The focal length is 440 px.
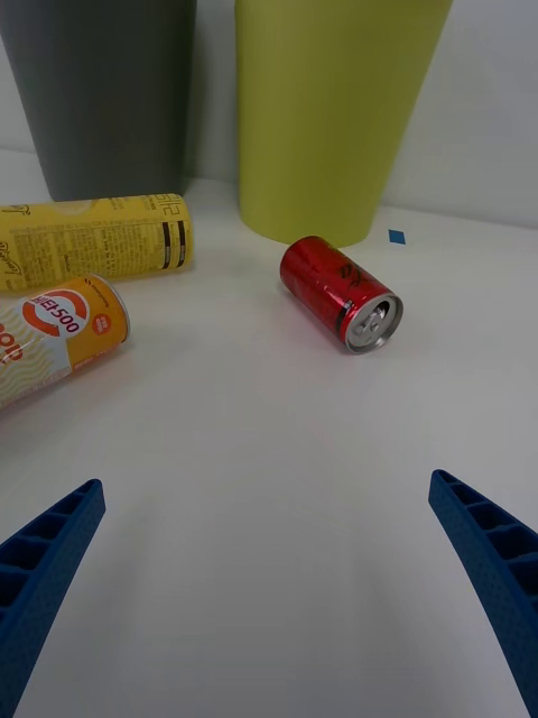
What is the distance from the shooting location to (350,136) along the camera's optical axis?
40.1 centimetres

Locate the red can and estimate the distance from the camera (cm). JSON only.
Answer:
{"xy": [340, 293], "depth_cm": 32.4}

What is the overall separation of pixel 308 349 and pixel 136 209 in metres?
0.181

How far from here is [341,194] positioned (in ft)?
1.453

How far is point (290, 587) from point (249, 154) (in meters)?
0.400

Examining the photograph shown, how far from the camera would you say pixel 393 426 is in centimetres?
28.7

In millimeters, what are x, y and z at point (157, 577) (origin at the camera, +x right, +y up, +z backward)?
(-50, -99, -199)

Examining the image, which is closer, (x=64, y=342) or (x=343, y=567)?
(x=343, y=567)

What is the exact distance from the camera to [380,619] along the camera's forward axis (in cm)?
19.5

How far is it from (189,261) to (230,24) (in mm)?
285

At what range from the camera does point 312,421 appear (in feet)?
0.927

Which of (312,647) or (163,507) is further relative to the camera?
(163,507)

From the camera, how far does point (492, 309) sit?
420 millimetres

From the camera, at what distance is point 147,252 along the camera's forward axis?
1.201ft

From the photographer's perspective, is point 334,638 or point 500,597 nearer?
point 500,597

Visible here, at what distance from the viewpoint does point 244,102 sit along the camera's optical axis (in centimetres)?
42.2

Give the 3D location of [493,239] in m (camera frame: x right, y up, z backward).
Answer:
(0.289, 0.154, -0.558)

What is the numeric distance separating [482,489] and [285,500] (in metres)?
0.118
